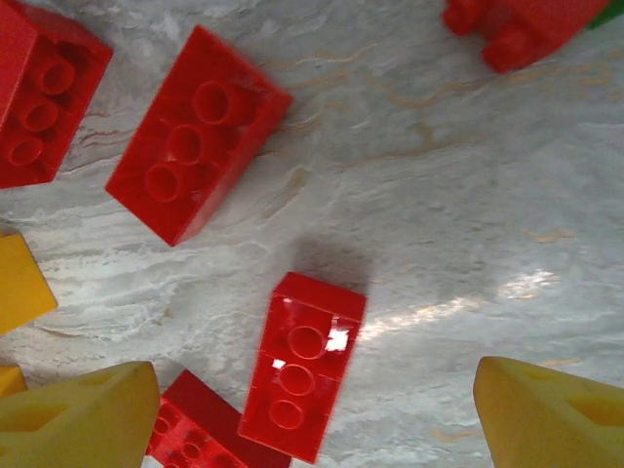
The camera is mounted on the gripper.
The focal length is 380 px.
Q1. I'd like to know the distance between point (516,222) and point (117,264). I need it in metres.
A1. Roughly 0.159 meters

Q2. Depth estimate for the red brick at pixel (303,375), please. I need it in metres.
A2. Roughly 0.135 meters

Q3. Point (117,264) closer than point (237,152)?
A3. No

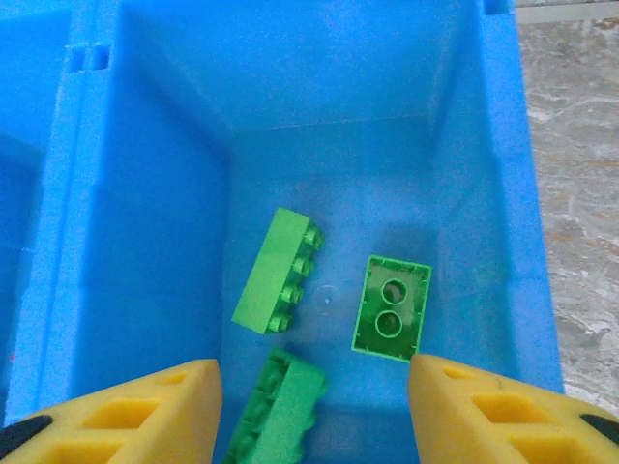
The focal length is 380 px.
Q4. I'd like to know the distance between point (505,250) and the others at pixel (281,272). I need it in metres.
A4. Roughly 0.113 meters

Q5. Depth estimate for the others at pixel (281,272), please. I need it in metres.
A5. Roughly 0.192 meters

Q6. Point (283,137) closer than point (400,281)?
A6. No

